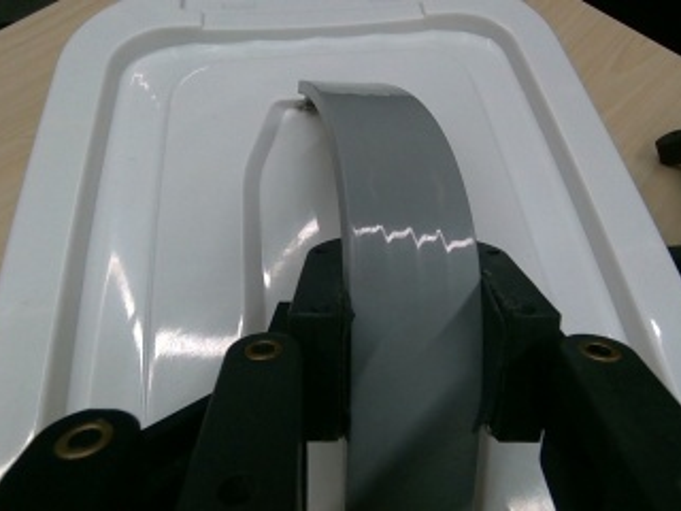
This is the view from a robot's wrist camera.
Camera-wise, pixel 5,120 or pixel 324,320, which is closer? Pixel 324,320
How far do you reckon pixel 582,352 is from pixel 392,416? 3.1 cm
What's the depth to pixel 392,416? 7.4 cm
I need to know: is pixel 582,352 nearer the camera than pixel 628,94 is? Yes
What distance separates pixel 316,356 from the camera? 7.3 cm
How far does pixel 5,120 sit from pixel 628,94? 44.2 cm
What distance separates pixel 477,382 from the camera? 7.6 cm
